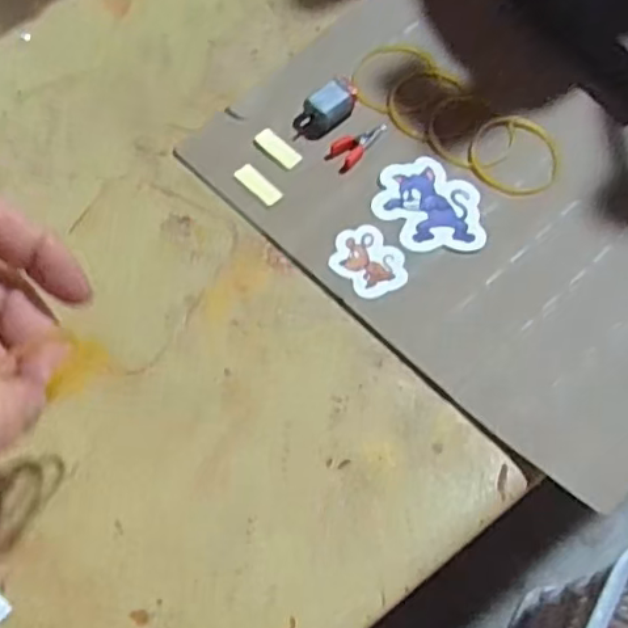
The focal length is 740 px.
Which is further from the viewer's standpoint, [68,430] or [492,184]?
[492,184]

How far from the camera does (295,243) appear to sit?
0.384 m

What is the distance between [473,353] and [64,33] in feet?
0.998

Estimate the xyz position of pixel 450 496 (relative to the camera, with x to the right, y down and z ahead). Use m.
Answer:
(0.061, 0.082, 0.328)

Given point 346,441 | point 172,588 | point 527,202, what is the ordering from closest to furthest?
point 172,588, point 346,441, point 527,202

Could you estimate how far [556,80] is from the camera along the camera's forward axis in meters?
0.425

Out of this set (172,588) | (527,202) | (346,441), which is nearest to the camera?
(172,588)

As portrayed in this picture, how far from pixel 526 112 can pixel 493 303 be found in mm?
124

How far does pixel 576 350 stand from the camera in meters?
0.353

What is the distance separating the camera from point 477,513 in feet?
1.065

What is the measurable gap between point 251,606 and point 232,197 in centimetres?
20.8

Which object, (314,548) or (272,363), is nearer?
(314,548)

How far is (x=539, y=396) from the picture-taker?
0.346 metres

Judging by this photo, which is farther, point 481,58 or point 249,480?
point 481,58

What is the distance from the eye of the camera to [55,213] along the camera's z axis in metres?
0.387

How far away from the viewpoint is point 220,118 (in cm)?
41.9

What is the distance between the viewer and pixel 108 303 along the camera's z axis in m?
0.364

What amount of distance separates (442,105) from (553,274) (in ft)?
0.391

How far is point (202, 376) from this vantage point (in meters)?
0.350

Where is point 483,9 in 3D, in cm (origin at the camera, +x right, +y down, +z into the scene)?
(9.4, -16.9, 43.0)

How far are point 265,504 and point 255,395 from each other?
0.052 m

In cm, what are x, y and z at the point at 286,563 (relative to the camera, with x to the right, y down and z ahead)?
(-1.2, 10.8, 31.2)

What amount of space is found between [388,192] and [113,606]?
245 mm
